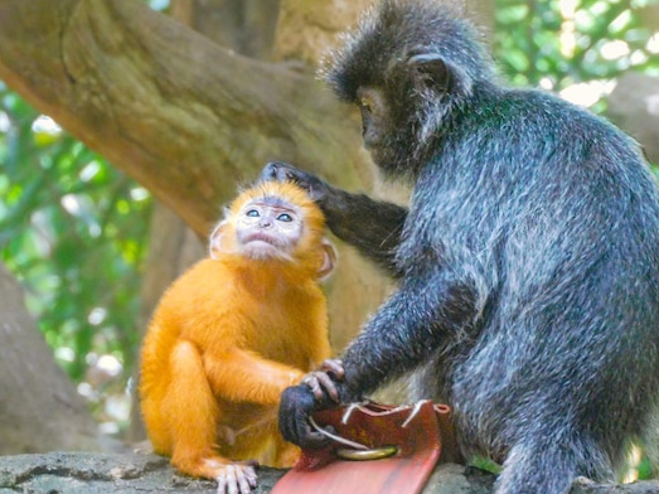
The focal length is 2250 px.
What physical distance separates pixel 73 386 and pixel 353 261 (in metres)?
1.90

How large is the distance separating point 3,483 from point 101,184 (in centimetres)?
748

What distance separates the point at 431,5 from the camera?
7482 millimetres

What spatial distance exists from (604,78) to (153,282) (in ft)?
11.1

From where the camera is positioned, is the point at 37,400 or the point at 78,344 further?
the point at 78,344

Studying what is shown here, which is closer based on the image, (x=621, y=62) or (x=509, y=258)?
(x=509, y=258)

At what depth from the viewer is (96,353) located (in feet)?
50.1

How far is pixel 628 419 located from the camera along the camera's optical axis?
629 cm

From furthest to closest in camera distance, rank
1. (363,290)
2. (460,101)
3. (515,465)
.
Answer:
(363,290), (460,101), (515,465)

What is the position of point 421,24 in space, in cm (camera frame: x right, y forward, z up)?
(30, 732, 72)

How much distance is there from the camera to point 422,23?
24.0 ft

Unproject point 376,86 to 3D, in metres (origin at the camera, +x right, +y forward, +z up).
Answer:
(0.15, 7.35, 0.52)

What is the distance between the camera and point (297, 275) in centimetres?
693

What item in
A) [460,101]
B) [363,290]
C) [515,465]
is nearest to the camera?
[515,465]

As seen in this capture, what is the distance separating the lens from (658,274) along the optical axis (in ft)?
20.8

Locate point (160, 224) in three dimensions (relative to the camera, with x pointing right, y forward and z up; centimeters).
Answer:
(-92, 1234, 12)

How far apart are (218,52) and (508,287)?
3.37 m

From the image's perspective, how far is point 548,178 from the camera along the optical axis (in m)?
6.59

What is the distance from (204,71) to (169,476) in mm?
3208

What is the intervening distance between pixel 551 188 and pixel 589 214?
0.66 ft

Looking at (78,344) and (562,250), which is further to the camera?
(78,344)

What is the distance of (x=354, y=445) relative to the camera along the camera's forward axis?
6.16 meters

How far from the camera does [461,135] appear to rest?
6.98 metres
